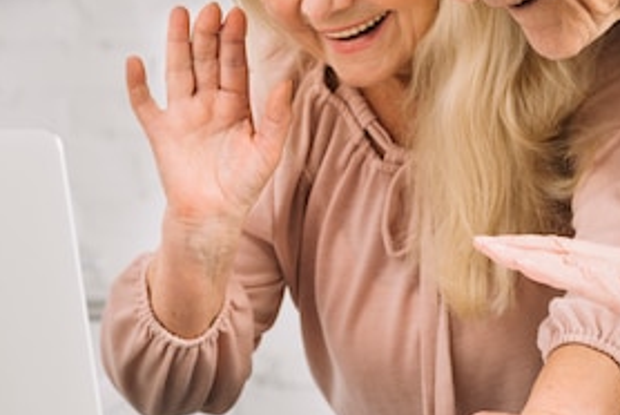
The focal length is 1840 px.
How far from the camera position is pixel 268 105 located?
177 centimetres

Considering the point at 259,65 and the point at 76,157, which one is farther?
the point at 76,157

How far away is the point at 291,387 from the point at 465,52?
6.80 ft

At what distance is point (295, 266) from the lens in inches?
76.8

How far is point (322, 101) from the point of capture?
6.21ft

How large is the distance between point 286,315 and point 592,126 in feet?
6.73

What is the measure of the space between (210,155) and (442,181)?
0.73 ft

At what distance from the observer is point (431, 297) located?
1.81 metres

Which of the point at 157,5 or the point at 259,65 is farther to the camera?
the point at 157,5

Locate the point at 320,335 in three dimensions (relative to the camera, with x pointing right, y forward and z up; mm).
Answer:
(11, 1983, -137)

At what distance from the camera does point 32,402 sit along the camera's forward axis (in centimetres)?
111

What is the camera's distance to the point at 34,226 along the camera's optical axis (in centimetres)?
107

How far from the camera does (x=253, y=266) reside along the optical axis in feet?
6.27

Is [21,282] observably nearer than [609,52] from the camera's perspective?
Yes

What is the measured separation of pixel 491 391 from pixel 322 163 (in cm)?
29

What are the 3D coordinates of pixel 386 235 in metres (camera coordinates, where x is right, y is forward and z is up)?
(0.08, 1.85, -0.03)

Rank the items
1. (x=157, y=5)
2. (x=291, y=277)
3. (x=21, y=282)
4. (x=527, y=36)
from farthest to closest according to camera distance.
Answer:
1. (x=157, y=5)
2. (x=291, y=277)
3. (x=527, y=36)
4. (x=21, y=282)

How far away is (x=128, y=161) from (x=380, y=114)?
196cm

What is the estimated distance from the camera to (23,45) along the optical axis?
12.6 ft

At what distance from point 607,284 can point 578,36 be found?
0.38 meters

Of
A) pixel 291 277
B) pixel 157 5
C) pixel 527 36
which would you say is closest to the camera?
pixel 527 36

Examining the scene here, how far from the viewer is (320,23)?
1757mm

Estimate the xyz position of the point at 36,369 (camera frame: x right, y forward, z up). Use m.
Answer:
(-0.16, 1.10, -0.10)
